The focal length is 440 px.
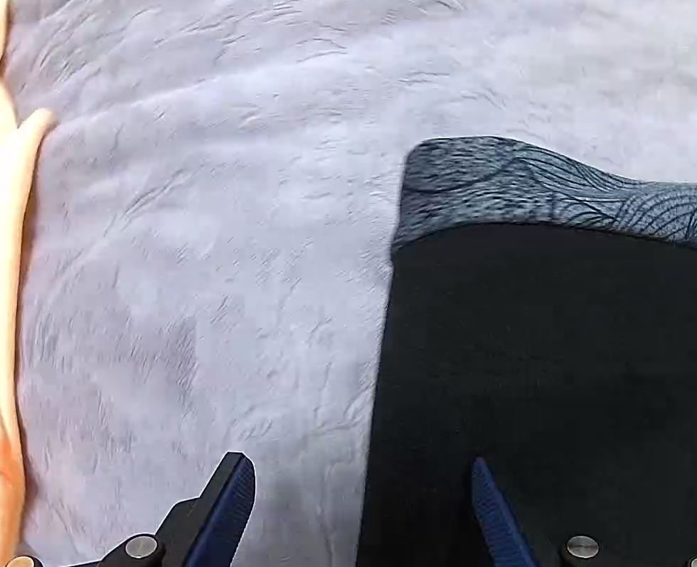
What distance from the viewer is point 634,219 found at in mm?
187

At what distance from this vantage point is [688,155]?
238mm

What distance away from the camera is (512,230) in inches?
7.23

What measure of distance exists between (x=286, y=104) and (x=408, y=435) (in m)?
0.19

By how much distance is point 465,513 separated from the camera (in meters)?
0.14

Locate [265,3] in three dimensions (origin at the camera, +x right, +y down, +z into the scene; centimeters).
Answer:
(-5.7, -19.6, 25.8)

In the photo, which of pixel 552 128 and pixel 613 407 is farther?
pixel 552 128

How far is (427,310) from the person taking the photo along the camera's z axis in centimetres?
17.5

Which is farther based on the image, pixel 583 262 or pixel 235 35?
pixel 235 35

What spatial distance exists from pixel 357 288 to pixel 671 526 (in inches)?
7.26

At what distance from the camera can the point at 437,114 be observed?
240 millimetres

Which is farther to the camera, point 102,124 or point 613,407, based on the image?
point 102,124

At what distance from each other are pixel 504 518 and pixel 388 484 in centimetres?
7.9

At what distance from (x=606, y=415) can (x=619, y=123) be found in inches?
7.85

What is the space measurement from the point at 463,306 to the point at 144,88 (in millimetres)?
233

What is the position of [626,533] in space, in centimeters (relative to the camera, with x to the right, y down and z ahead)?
(11.5, 9.8, 13.2)

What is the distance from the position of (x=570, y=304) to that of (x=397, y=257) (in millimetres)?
78

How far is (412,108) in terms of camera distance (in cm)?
24.0

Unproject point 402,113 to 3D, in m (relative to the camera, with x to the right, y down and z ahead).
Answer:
(0.030, -0.098, 0.239)

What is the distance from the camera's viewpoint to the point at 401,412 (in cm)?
16.5

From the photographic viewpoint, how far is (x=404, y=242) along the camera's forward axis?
191 millimetres
